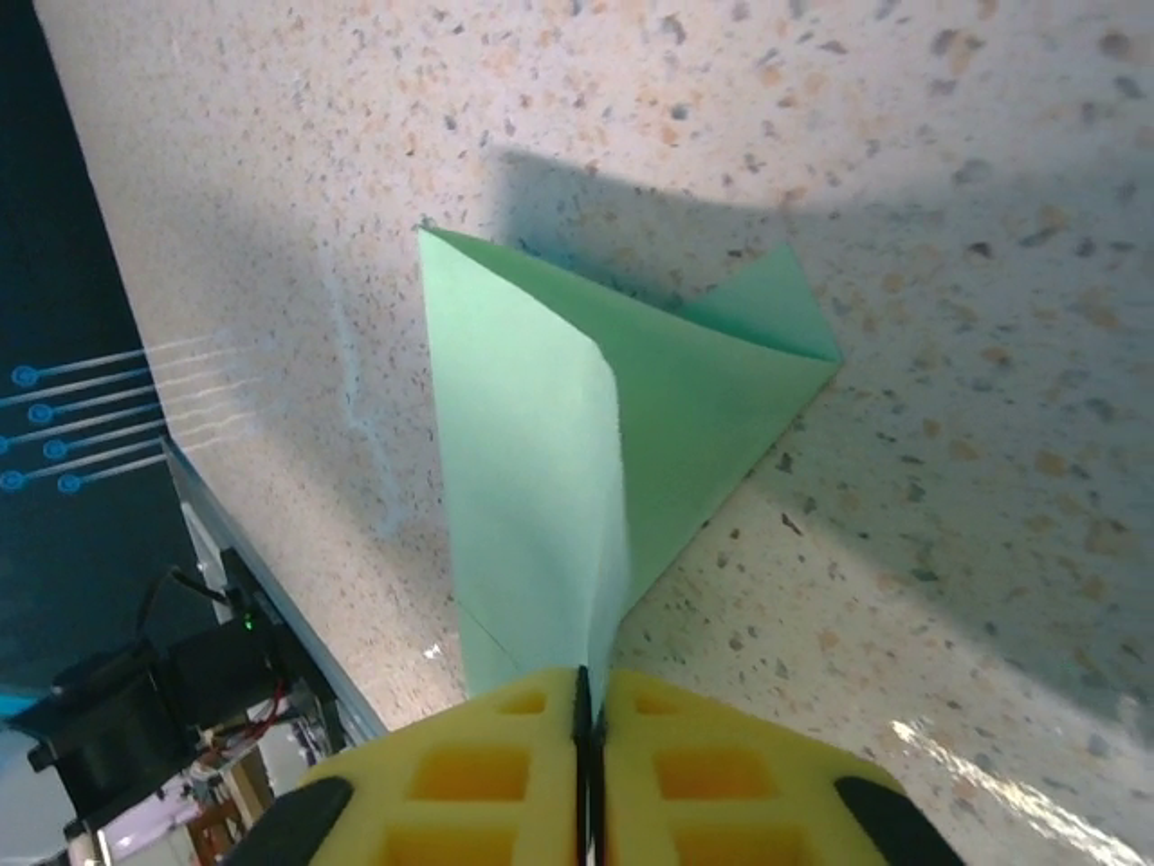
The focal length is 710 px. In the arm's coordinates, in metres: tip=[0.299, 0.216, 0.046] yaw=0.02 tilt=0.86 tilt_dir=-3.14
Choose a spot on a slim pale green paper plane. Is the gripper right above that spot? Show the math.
Slim pale green paper plane: at (687, 396)
Where the gripper would land: (771, 581)
Gap right in the picture ≈ -0.015 m
Gap up in the picture ≈ 0.029 m
Picture right, in the arm's axes = (cos(yaw), sin(yaw)) = (cos(0.02), sin(0.02)) = (1.000, 0.020)
Picture up, in the arm's axes = (-sin(yaw), cos(yaw)) = (-0.020, 1.000)
Move = gap right × picture right + gap up × picture up = -0.015 × (1.000, 0.020) + 0.029 × (-0.020, 1.000) = (-0.016, 0.029) m
Target = tip + move = (0.299, 0.216) + (-0.016, 0.029) = (0.283, 0.245) m
Length of the move = √((-0.016)² + 0.029²) = 0.033 m
Lined up (within 0.02 m)? 0.033 ≥ 0.02, so no
